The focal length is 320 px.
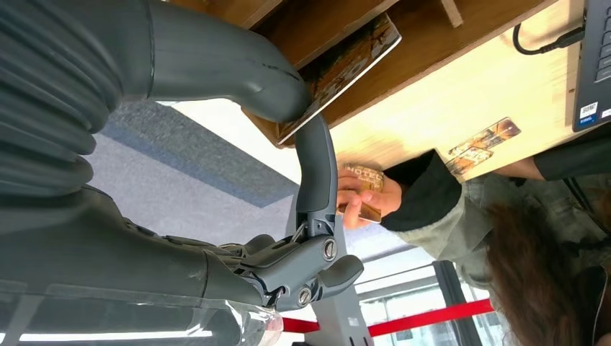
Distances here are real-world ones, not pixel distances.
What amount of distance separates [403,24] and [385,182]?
1.094 ft

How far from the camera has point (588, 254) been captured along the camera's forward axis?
0.581 m

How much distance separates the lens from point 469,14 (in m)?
0.141

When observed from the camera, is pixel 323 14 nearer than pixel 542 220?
Yes

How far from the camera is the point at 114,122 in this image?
1.453 m

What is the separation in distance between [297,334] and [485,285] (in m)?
0.697

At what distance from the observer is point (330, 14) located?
15.6cm

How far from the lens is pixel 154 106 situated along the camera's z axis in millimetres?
1370

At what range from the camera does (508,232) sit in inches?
24.68

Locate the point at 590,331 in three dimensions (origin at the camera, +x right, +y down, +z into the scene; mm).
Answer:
(466, 263, 522)

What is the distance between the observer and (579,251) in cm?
59.0

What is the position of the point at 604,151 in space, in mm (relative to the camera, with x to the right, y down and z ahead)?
(453, -31, 481)

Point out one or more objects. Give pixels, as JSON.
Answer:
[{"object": "room key card", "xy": [339, 68]}]

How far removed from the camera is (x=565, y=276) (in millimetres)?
575

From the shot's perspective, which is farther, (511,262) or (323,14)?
(511,262)

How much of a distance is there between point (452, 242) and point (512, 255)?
0.109 m

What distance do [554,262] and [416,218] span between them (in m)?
0.281
